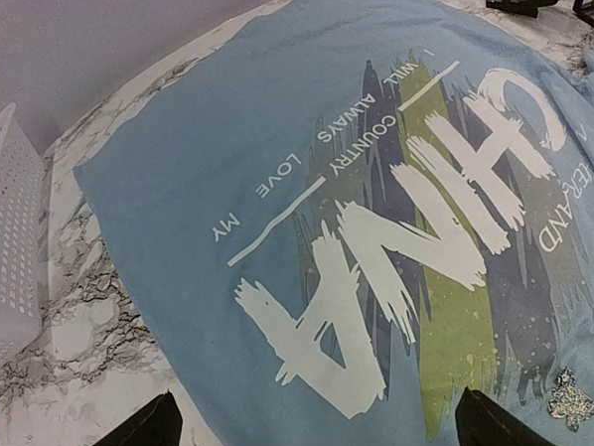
| the light blue T-shirt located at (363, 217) in-plane gripper correction | Right by 0.032m, up by 0.007m. |
| the small sparkly ornament in-plane gripper correction | Right by 0.154m, down by 0.062m. |
| fingertip approach distance the light blue T-shirt | 0.155m. |
| the small sparkly ornament along-axis offset from the gripper tips | 0.030m. |
